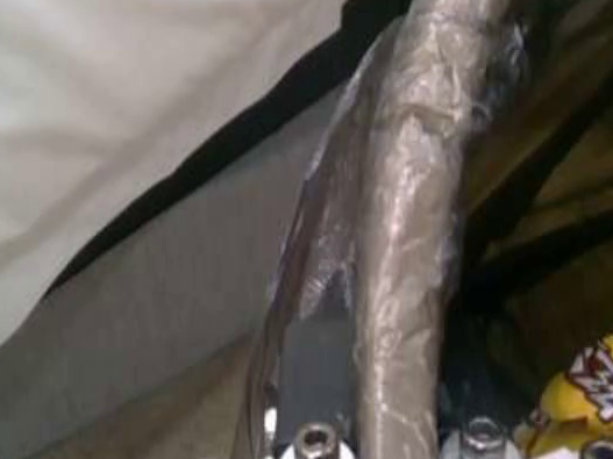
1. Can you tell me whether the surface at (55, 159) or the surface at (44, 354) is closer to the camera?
The surface at (55, 159)
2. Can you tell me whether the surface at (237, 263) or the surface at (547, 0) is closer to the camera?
The surface at (547, 0)
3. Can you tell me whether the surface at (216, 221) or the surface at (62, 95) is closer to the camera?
The surface at (62, 95)
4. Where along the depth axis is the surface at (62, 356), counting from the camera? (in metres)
0.534m
